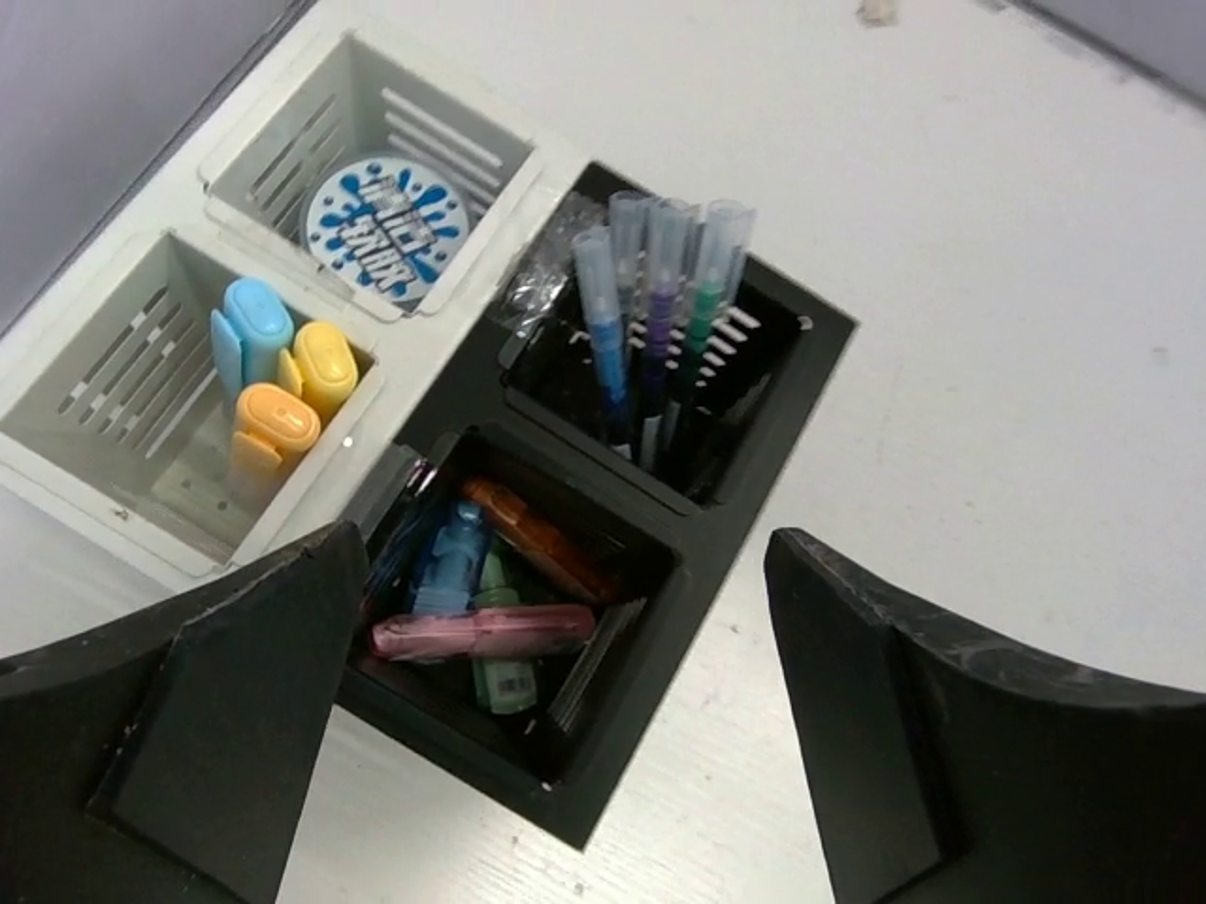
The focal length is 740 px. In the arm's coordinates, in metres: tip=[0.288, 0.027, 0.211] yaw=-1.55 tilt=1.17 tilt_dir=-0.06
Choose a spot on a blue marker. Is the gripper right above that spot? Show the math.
Blue marker: at (592, 245)
Spot straight below the gripper: (505, 602)
Offset right in the image ~ 0.016 m
Offset up in the image ~ 0.103 m
Image right, in the arm's axes = (cos(yaw), sin(yaw)) = (cos(-1.55), sin(-1.55)) = (0.021, -1.000)
Image up, in the arm's axes = (-sin(yaw), cos(yaw)) = (1.000, 0.021)
Move = offset right * image right + offset up * image up = 0.016 * (0.021, -1.000) + 0.103 * (1.000, 0.021) = (0.103, -0.014) m
New position = tip + move = (0.288, 0.027) + (0.103, -0.014) = (0.391, 0.013) m
Length of the move = sqrt(0.103**2 + (-0.014)**2) = 0.104 m
Lined up (within 0.02 m)? 0.104 >= 0.02, so no
